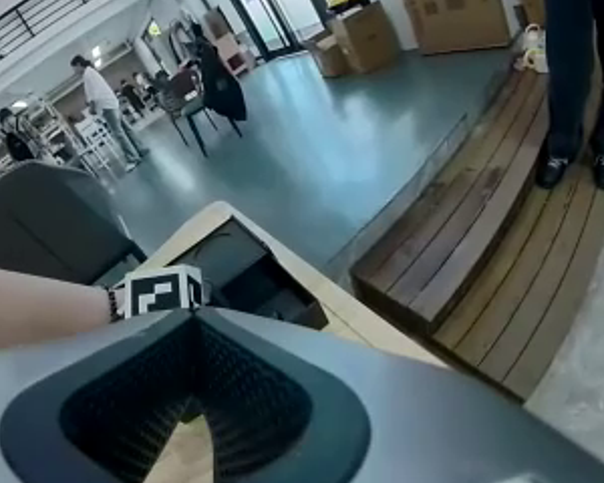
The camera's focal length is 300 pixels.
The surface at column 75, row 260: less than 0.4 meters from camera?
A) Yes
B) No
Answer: B
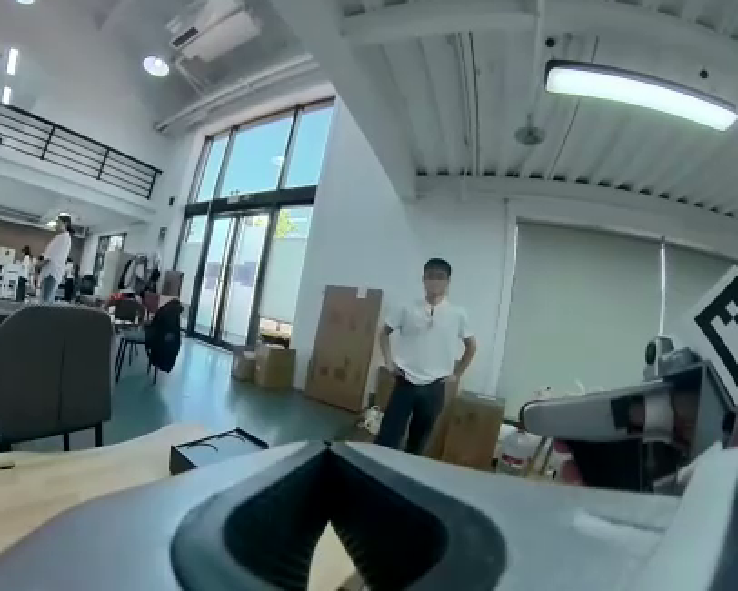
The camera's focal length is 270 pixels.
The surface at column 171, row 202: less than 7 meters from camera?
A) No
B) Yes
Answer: B
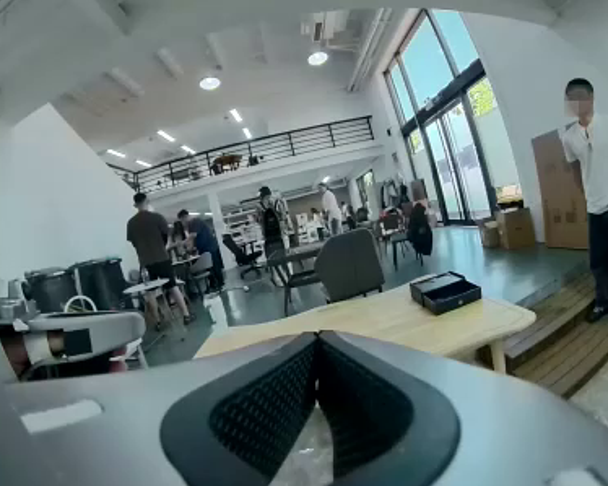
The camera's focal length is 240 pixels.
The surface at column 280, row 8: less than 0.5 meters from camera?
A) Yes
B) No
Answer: B
